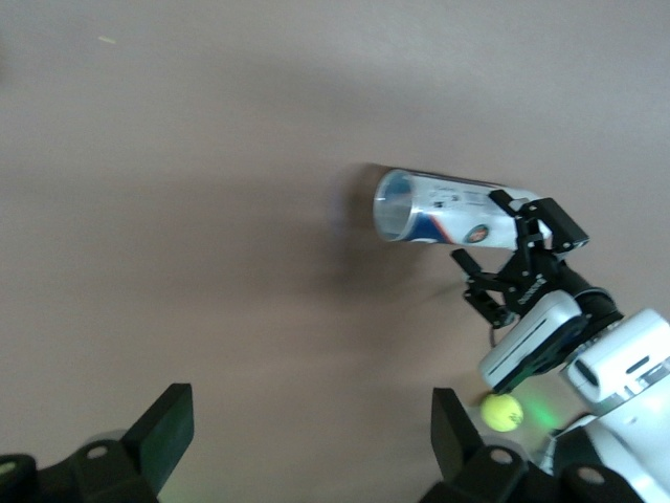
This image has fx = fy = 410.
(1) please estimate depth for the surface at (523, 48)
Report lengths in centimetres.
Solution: Around 44.2 centimetres.
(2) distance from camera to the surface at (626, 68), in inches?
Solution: Looks like 20.0 inches.
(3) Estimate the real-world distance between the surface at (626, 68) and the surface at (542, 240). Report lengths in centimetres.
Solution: About 29.6 centimetres apart.
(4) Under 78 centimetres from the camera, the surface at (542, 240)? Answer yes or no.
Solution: yes
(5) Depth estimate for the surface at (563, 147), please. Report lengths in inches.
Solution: Close to 20.9 inches.
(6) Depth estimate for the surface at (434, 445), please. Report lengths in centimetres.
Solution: 14.4 centimetres.
